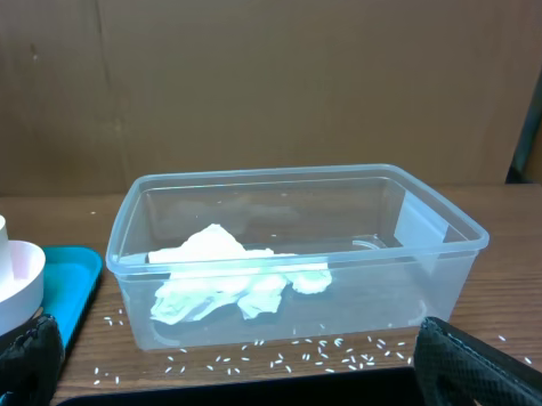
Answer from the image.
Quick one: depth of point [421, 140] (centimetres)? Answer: 64.6
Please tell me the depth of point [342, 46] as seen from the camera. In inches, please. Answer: 22.0
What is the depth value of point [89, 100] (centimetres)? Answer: 54.4
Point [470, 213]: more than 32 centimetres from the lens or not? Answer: Yep.
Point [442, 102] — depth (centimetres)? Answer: 61.9
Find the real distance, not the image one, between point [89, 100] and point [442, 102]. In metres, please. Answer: 0.558
